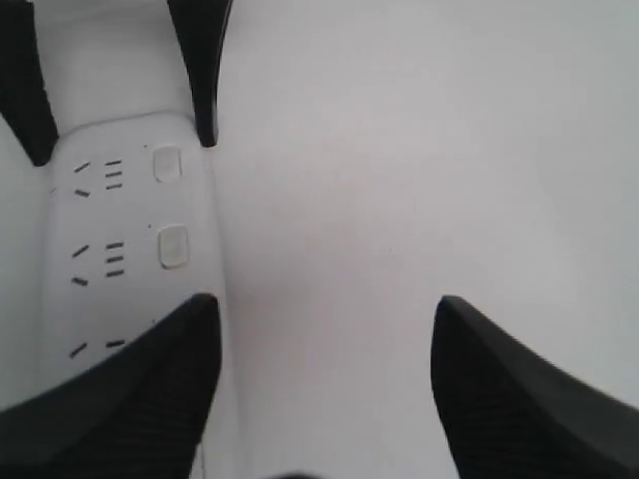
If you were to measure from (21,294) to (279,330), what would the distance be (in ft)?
0.403

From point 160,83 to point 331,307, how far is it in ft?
0.531

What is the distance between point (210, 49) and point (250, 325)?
127 millimetres

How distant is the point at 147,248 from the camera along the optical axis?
0.220 m

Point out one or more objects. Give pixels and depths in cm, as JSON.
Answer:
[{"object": "strip", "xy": [115, 246], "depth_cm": 22.1}]

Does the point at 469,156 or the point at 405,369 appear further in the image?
the point at 469,156

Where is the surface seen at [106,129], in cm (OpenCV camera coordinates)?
(-10.2, -5.3, 24.4)

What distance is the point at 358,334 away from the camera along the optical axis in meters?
0.235

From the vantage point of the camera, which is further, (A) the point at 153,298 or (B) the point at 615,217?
(B) the point at 615,217

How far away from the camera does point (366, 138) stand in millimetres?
273

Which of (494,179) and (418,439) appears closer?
(418,439)

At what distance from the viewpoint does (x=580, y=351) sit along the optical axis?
0.230 metres

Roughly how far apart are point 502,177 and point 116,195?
188 mm

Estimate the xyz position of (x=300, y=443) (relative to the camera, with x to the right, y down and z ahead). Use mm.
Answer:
(-8, 85, 219)

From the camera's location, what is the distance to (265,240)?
0.252 metres

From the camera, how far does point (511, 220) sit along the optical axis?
0.253 metres

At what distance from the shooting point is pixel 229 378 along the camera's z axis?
0.225m

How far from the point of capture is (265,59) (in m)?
0.293
